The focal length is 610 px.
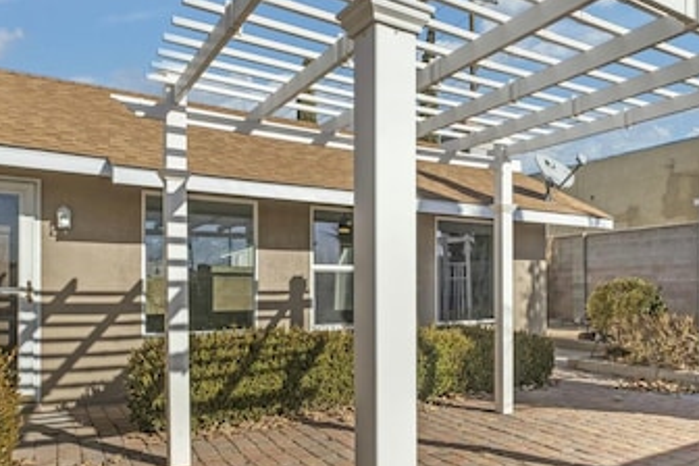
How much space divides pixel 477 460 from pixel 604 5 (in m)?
3.61

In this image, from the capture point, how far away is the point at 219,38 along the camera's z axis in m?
4.17

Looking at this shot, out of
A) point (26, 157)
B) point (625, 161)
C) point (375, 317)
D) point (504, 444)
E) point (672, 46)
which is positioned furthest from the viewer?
point (625, 161)

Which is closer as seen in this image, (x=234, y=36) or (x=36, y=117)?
(x=234, y=36)

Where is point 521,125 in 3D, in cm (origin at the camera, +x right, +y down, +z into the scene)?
(170, -104, 587)

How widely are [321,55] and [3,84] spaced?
5953mm

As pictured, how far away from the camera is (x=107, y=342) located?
24.9ft

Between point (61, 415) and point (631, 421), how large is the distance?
6.14 meters

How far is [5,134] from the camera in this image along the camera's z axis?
7054mm

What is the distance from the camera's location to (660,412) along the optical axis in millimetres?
6377

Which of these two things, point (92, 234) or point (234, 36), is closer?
point (234, 36)

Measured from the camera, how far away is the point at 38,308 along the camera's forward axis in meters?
7.32

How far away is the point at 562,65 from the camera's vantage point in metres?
4.35

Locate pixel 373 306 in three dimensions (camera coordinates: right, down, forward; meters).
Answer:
(0.09, 0.25, 2.07)

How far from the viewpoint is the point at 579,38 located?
4.14m

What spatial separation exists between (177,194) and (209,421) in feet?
7.84

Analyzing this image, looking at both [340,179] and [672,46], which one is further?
[340,179]

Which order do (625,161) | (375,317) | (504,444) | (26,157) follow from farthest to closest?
(625,161) > (26,157) > (504,444) > (375,317)

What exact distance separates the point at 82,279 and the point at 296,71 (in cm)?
409

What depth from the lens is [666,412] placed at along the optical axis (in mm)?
6366

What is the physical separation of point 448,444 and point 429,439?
0.23 meters

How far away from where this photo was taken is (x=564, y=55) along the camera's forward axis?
4.33 meters

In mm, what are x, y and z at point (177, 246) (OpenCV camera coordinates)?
(-1340, 125, 5219)
